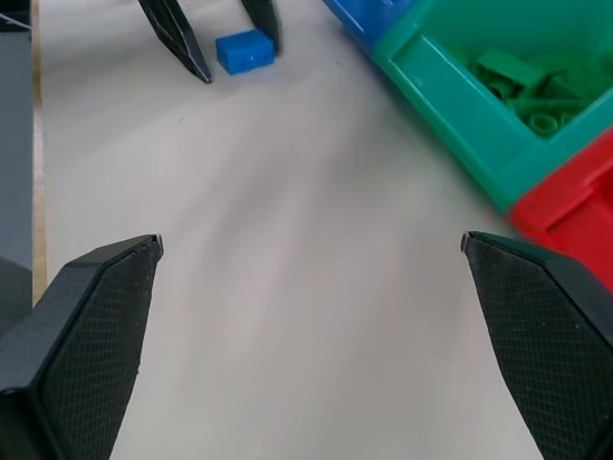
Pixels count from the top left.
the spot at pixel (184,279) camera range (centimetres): 19.0
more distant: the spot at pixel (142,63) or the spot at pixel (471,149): spot at pixel (142,63)
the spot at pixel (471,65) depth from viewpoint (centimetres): 24.3
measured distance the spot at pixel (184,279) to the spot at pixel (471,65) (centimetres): 19.0
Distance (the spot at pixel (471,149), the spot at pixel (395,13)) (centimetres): 9.3
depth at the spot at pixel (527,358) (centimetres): 7.8
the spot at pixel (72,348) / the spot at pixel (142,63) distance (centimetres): 26.9
